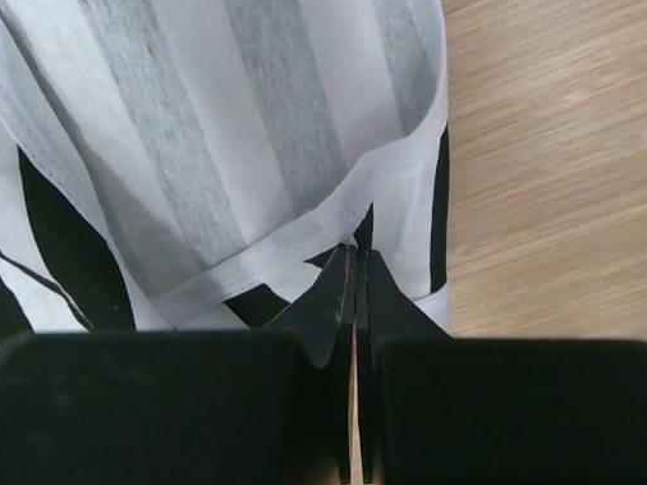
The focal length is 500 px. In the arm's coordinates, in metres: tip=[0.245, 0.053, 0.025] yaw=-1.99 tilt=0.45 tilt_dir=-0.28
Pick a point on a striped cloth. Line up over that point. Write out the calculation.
Striped cloth: at (201, 78)
Spot straight below the gripper: (360, 237)
Gap right in the picture ≈ -0.045 m
Gap up in the picture ≈ 0.051 m
Picture right, in the arm's axes = (cos(yaw), sin(yaw)) = (cos(-1.99), sin(-1.99)) = (-0.407, -0.913)
Picture up, in the arm's axes = (-sin(yaw), cos(yaw)) = (0.913, -0.407)
Move = gap right × picture right + gap up × picture up = -0.045 × (-0.407, -0.913) + 0.051 × (0.913, -0.407) = (0.065, 0.020) m
Goal = tip + move = (0.245, 0.053) + (0.065, 0.020) = (0.310, 0.073) m
Length of the move = √(0.065² + 0.020²) = 0.068 m
Lined up to begin with (within 0.02 m)? 0.068 ≥ 0.02, so no
